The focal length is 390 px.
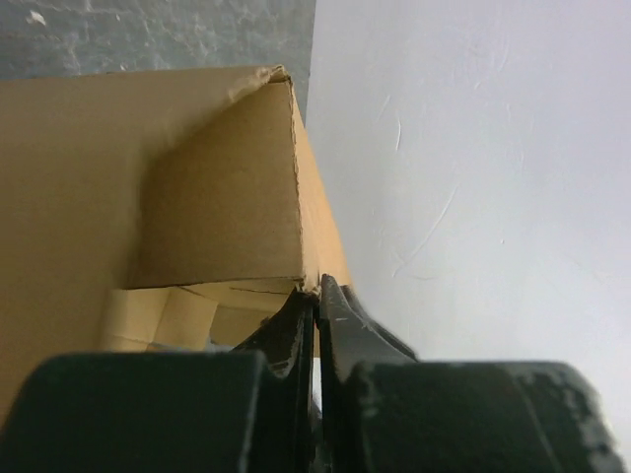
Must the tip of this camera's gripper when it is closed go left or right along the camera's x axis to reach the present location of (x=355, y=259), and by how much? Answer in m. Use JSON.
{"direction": "right", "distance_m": 0.066}

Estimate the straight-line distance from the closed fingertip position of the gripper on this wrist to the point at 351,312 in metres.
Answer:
0.04

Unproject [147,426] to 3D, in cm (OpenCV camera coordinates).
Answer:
(-1.4, 1.5, 3.0)

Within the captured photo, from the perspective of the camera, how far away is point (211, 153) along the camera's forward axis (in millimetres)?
129

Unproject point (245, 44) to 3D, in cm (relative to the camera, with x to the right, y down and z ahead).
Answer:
(-8.9, -22.5, 44.8)

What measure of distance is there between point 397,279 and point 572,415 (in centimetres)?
69.9

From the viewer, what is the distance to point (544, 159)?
63.4cm

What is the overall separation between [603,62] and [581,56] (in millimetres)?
34

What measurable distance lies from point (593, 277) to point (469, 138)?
0.31 meters

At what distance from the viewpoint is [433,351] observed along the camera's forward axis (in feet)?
2.34

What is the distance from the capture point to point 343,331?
92mm

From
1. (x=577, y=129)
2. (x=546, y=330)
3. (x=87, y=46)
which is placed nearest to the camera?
(x=87, y=46)

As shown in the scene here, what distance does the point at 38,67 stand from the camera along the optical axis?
0.732 feet

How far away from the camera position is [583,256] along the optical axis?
0.64 m

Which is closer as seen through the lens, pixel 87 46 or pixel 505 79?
pixel 87 46

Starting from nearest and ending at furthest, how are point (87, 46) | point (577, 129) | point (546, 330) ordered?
point (87, 46) → point (577, 129) → point (546, 330)

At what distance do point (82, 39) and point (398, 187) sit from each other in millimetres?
539

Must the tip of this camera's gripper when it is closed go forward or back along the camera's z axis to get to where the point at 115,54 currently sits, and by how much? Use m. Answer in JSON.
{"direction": "forward", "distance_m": 0.124}

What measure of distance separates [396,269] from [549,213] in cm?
27.2

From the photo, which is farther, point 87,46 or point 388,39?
point 388,39

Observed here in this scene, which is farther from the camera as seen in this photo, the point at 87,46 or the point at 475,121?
the point at 475,121

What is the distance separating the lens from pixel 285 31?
553 millimetres

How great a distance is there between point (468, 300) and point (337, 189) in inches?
12.19

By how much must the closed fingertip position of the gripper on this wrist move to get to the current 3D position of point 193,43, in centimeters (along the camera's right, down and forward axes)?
(-11.6, -19.9, 20.7)

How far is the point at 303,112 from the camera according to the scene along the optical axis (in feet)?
2.28

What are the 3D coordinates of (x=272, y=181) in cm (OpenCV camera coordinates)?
(-1.6, -1.8, 12.3)

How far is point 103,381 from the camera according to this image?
3.2cm
